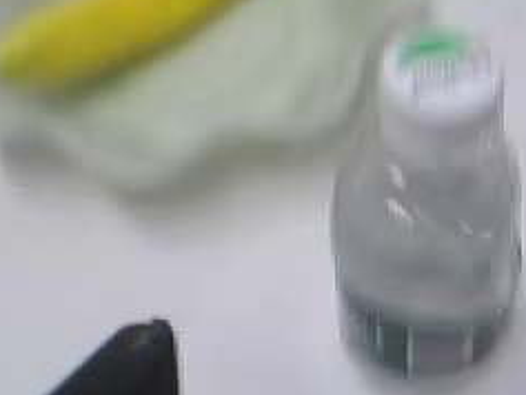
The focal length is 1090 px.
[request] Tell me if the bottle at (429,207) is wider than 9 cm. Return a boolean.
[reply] False
